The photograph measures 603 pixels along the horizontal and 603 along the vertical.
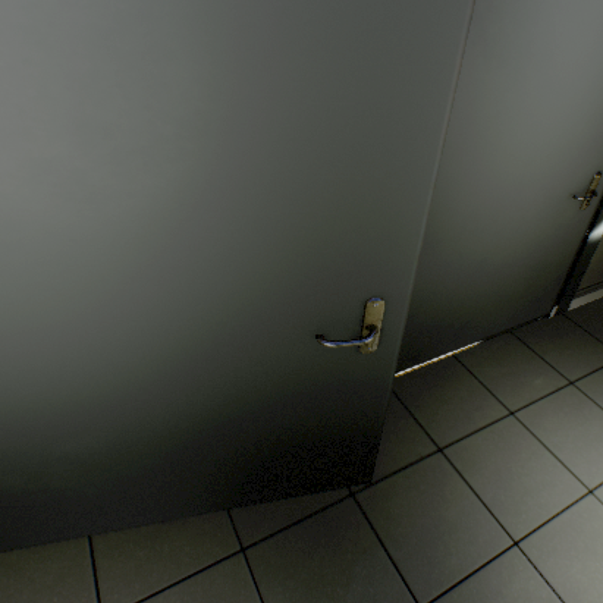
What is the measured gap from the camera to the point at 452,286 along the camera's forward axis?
2.38 metres

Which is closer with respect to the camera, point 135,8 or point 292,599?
point 135,8

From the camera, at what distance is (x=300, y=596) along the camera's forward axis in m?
1.79

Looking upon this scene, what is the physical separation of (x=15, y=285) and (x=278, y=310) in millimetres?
651

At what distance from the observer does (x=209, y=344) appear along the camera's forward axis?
144 centimetres

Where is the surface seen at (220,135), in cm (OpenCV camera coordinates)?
(-18, -37, 106)

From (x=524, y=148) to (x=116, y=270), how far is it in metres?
1.78

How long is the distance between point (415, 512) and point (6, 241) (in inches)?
70.9

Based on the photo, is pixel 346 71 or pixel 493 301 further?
pixel 493 301

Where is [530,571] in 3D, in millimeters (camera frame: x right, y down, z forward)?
(921, 1076, 1841)

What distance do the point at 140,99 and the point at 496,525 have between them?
2065mm

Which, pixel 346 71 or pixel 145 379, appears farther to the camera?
pixel 145 379

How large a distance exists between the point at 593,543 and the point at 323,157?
198 cm

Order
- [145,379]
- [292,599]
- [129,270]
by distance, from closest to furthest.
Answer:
[129,270]
[145,379]
[292,599]

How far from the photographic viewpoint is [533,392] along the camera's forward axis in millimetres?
2569

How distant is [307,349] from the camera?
1.52 m

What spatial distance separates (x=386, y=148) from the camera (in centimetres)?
114

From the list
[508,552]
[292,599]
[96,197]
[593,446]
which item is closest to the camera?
[96,197]

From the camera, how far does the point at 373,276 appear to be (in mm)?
1382

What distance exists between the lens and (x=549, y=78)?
183 cm

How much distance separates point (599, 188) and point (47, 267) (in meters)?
2.68

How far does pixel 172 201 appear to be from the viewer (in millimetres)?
1141

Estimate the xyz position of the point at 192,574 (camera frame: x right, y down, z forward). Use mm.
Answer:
(-392, 1012, 1855)
